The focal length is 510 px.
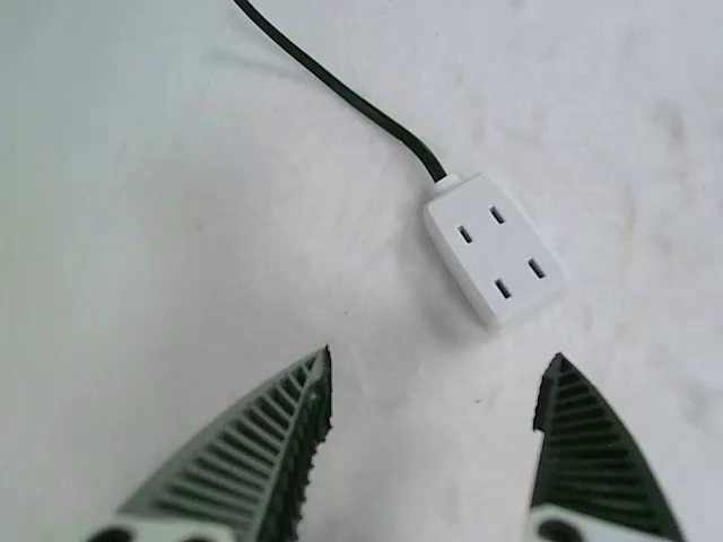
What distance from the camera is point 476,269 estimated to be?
16.5cm

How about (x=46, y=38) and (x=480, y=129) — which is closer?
(x=480, y=129)

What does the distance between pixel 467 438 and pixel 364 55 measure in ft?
0.544

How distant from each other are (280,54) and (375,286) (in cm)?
12.6

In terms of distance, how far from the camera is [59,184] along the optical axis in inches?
9.52

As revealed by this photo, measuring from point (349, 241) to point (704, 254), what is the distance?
121 mm

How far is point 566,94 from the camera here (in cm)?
19.9

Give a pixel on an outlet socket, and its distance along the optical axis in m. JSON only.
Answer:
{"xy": [493, 248], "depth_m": 0.166}

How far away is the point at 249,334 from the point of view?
0.193 m

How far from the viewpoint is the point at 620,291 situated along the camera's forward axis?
0.555ft

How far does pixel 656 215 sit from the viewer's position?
0.175 metres

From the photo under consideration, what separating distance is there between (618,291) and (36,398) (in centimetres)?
22.2

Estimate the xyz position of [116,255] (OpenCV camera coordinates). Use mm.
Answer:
(-106, -7, 220)

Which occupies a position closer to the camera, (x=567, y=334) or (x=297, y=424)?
(x=297, y=424)

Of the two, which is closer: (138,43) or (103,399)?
(103,399)

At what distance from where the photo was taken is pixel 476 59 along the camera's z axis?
0.213m

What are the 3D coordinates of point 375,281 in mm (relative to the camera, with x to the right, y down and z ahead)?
(5, 4, 189)

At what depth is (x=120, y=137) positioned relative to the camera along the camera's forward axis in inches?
9.60
